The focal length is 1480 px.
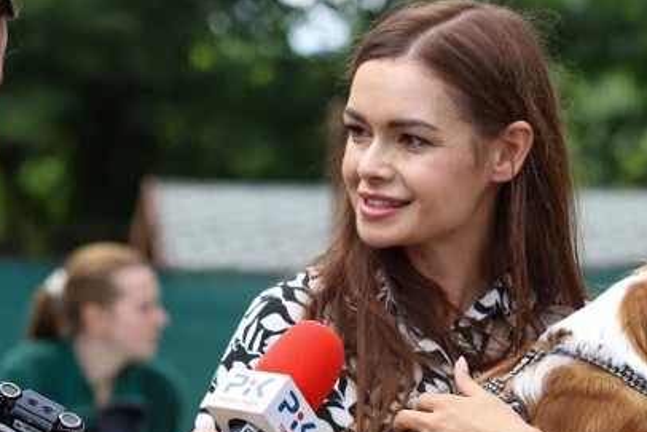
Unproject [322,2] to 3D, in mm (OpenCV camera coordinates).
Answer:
(-9, -2941, 20548)

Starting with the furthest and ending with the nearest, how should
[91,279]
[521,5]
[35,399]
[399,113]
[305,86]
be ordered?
1. [305,86]
2. [521,5]
3. [91,279]
4. [399,113]
5. [35,399]

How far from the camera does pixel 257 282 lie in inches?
382

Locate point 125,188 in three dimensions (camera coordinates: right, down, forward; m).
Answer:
(-2.95, -0.40, 22.17)

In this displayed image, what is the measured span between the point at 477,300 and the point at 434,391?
268 millimetres

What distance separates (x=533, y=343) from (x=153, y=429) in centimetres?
433

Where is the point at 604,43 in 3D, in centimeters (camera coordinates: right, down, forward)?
(357, -219, 1882)

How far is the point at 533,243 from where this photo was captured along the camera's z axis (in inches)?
110

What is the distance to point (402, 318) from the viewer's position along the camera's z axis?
2.63 metres

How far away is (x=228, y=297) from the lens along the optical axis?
9732mm

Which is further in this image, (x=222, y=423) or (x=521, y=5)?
(x=521, y=5)

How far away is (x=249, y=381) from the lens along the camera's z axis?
217 centimetres

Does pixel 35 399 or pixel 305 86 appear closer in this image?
pixel 35 399

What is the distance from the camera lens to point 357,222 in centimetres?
264

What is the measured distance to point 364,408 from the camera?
249 cm

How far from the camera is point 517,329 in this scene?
2738 millimetres

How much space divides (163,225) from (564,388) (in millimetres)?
9789

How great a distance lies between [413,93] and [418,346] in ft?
1.45

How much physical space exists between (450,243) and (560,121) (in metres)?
0.33

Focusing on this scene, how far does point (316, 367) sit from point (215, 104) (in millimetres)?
18570

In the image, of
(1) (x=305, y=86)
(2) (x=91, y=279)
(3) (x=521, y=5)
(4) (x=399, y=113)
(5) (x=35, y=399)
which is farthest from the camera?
(1) (x=305, y=86)

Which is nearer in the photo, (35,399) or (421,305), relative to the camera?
(35,399)

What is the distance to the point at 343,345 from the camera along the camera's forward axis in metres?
2.53
